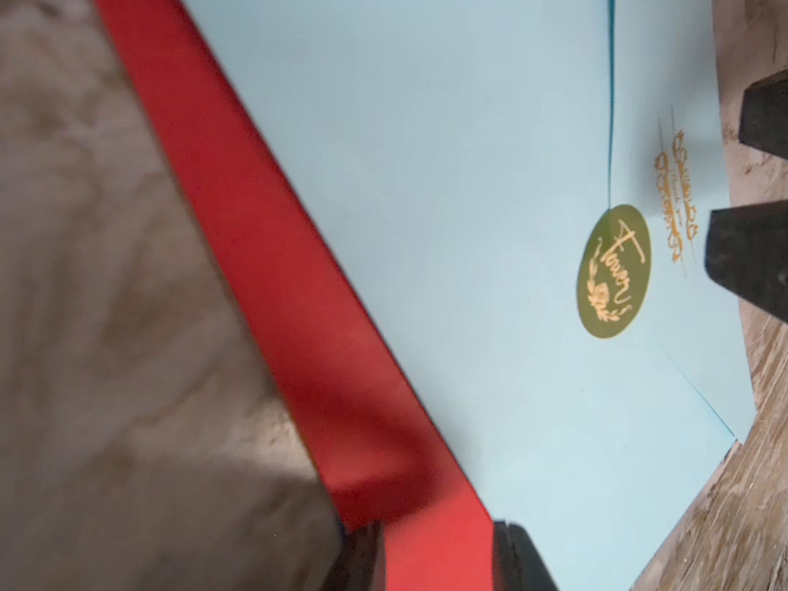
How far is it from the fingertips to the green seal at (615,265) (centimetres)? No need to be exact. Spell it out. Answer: eight centimetres
